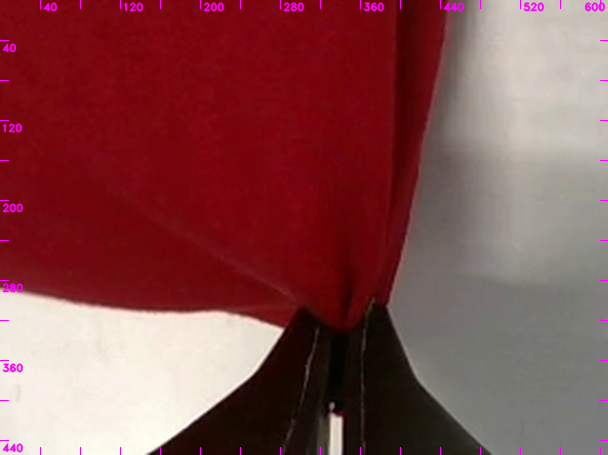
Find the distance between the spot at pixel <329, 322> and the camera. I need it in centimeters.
13.4
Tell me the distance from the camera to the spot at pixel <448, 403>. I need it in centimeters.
16.8
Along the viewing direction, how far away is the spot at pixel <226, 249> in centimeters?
16.5
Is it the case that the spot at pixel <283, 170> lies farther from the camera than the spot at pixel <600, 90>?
Yes.
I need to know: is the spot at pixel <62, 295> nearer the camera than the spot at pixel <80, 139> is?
No.
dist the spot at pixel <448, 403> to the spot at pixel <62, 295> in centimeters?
9.1
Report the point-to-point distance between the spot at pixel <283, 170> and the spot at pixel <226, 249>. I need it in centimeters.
2.1
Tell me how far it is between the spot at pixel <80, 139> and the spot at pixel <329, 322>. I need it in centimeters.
6.7
